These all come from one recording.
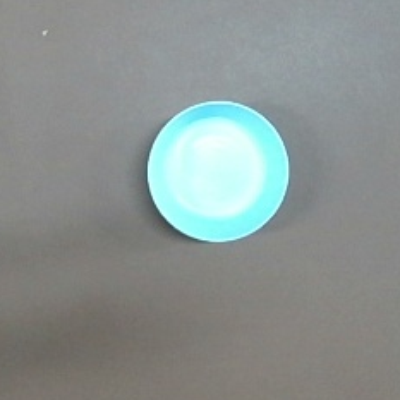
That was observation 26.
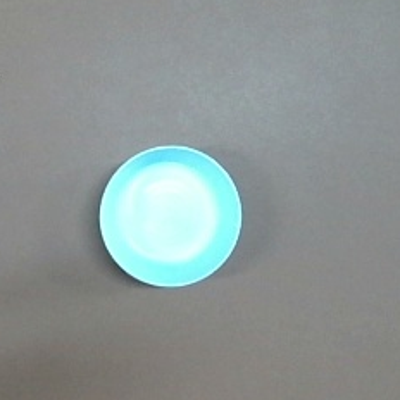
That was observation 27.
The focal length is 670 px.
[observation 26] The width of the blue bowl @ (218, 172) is 4.8 inches.
